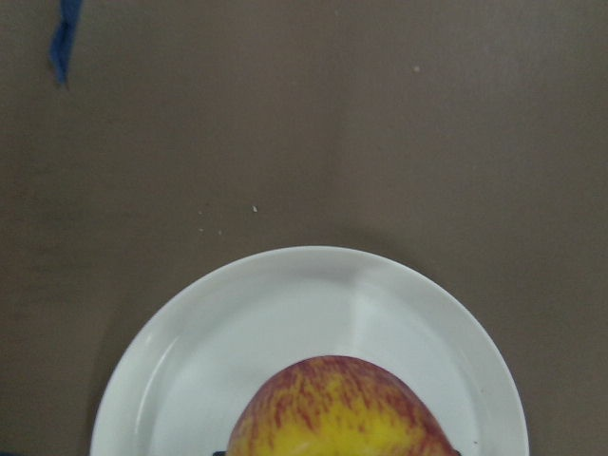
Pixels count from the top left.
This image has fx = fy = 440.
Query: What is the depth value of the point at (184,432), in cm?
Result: 19.4 cm.
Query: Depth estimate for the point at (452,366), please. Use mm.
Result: 201 mm.
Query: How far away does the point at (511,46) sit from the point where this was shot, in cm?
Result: 21.6 cm.
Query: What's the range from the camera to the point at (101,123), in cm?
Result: 20.1 cm.
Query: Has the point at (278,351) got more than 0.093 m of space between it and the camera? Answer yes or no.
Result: Yes.
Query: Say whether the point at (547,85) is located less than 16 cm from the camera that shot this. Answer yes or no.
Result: No.
